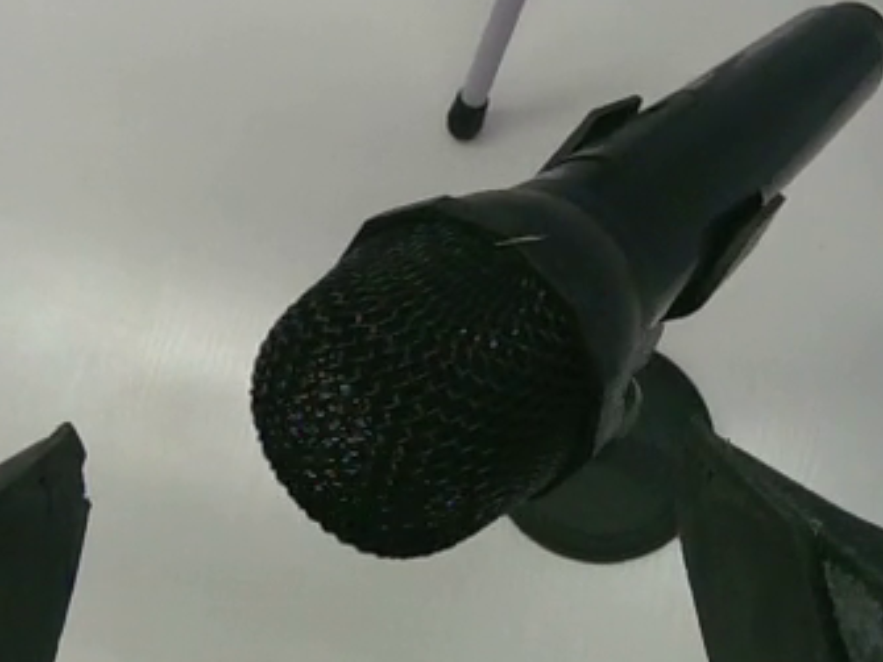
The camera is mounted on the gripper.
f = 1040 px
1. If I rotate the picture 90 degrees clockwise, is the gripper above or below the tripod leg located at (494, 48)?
above
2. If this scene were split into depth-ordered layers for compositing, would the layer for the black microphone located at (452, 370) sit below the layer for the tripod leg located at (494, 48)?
no
